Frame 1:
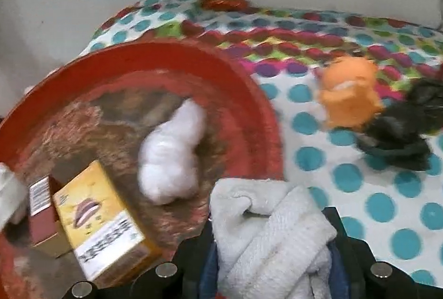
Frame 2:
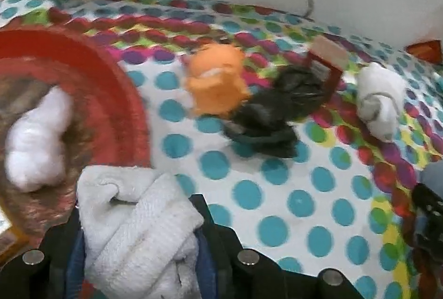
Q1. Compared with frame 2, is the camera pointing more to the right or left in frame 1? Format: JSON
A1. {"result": "left"}

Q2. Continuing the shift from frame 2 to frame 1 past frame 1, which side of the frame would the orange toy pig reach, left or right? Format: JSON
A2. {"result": "right"}

